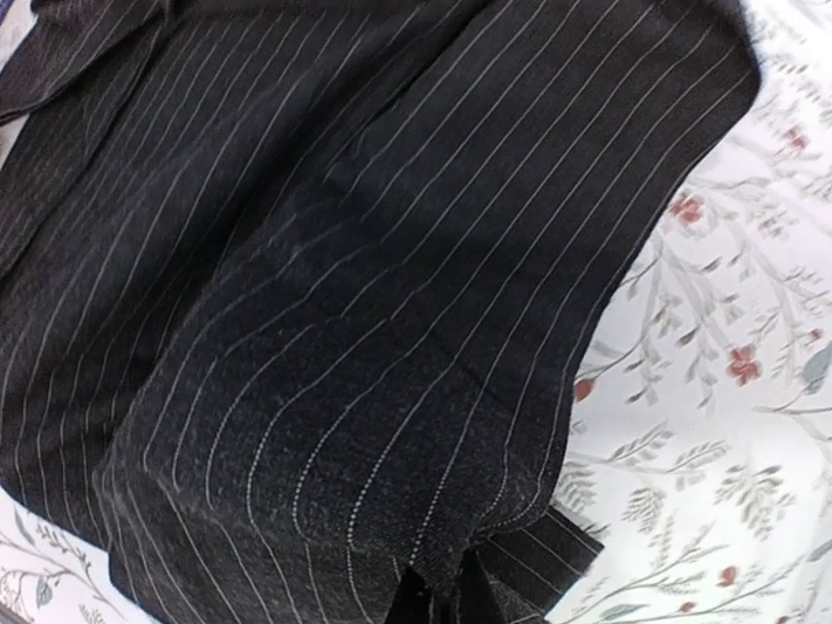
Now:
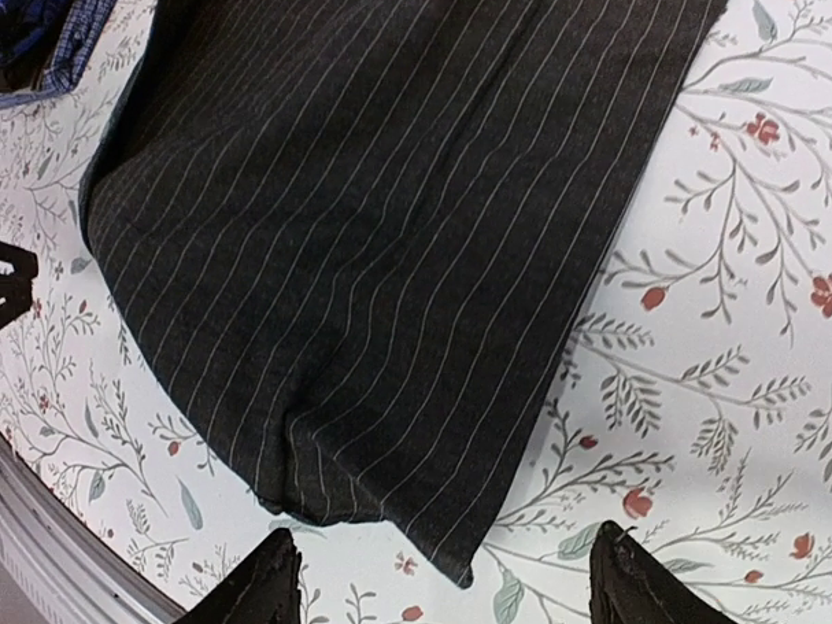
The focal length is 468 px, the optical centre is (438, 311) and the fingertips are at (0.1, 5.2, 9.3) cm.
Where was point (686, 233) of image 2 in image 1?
[611, 324]
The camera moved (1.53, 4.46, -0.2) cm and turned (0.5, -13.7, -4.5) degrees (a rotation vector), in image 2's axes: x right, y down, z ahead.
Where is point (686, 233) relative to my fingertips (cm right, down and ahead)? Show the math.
Match in image 1: (611, 324)
Lens distortion: too large to triangulate
Depth by eye ≈ 16.4 cm
Right of the camera ≈ 9.7 cm
Down from the camera ≈ -3.0 cm
From the fingertips = (right, down, depth) - fingertips = (9.7, -3.0, 16.4) - (0.1, 5.2, 9.3) = (9.6, -8.2, 7.1) cm
Between the fingers? no
